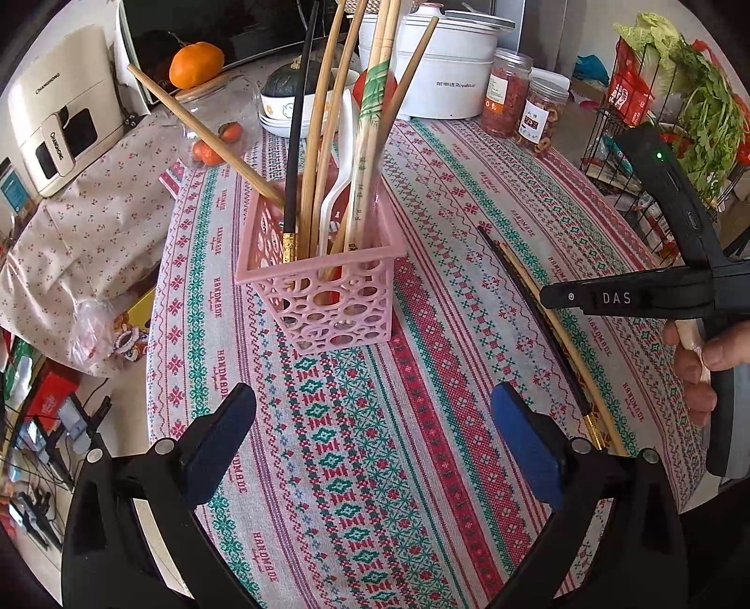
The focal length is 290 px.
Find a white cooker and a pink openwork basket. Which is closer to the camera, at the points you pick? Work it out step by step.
White cooker: pixel (449, 85), depth ≈ 31.0 cm
Pink openwork basket: pixel (318, 314), depth ≈ 16.6 cm
Compare the depths: 16.6 < 31.0
Closer: pink openwork basket
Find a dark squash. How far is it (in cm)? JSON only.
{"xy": [282, 83], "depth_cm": 28.6}
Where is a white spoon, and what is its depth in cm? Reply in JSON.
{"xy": [350, 113], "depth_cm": 12.0}
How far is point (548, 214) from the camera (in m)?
0.278
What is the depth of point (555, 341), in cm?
20.1
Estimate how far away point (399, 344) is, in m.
0.208
